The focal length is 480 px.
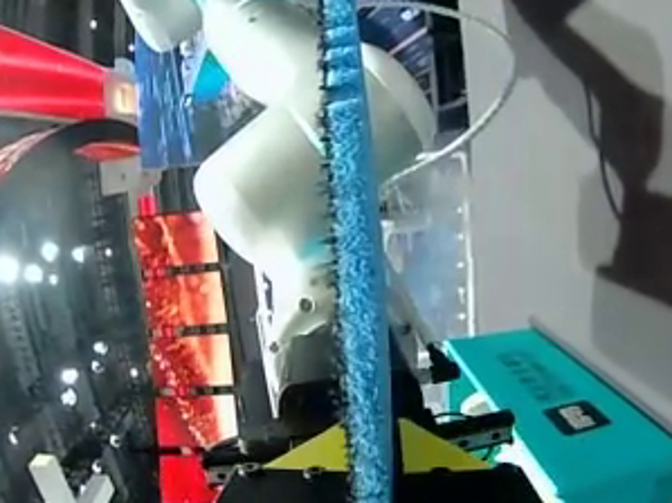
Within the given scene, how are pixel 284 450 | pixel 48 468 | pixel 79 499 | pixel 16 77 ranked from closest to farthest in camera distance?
pixel 284 450 < pixel 16 77 < pixel 48 468 < pixel 79 499

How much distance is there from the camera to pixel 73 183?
5.96 m

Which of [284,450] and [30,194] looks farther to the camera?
[30,194]

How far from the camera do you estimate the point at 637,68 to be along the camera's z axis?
353 mm

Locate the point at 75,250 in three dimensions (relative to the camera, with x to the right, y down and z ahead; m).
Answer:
(-3.764, -0.009, 6.118)

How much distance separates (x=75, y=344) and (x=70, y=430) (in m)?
1.23

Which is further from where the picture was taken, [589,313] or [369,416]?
[589,313]

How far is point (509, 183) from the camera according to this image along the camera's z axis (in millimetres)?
712

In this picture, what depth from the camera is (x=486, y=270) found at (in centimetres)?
86.5

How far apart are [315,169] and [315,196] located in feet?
0.06

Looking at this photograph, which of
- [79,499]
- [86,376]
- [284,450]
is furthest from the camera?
[86,376]

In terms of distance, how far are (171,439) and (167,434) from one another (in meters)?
0.10

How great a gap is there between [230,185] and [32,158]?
243.88 inches

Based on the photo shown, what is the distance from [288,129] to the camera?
317mm

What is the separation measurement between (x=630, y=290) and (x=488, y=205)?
0.43 metres

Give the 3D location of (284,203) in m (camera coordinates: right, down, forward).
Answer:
(-0.034, -0.031, 0.308)

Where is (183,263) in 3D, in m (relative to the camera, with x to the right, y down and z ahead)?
(-2.354, 0.189, 7.066)

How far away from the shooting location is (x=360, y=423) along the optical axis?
0.09 metres

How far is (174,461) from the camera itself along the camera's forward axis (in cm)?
705.1

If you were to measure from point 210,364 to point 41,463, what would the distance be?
3142mm

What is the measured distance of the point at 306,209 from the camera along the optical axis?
311 millimetres

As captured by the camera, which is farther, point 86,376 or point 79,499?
point 86,376

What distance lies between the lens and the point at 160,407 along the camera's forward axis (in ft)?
23.30
